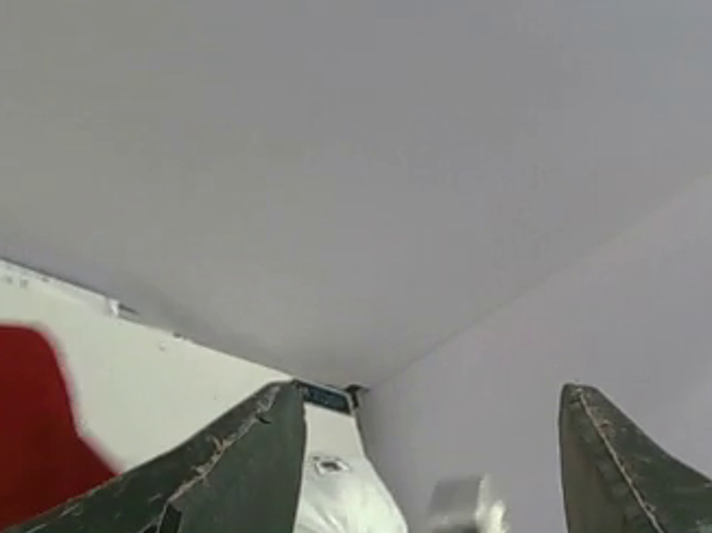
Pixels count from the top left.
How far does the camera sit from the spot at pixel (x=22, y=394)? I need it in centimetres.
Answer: The depth is 38.2 cm.
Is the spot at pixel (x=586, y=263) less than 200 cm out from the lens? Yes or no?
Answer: Yes
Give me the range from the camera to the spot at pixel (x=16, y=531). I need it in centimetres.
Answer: Roughly 9.0 cm.
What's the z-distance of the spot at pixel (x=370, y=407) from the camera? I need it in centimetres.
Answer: 125.3 cm.
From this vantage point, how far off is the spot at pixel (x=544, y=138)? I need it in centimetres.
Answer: 90.5 cm.
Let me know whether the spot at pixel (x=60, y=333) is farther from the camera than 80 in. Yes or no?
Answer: No
